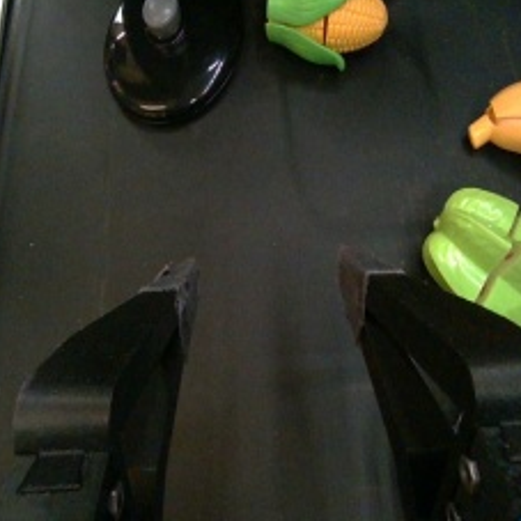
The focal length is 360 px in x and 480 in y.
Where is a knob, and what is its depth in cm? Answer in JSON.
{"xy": [161, 10], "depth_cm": 25.8}
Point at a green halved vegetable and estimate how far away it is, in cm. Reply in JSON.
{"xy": [490, 262], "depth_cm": 18.0}
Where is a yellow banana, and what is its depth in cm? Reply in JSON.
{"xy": [510, 118], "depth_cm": 21.0}
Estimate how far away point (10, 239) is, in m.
0.269
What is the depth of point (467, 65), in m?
0.245
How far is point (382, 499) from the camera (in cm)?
19.1
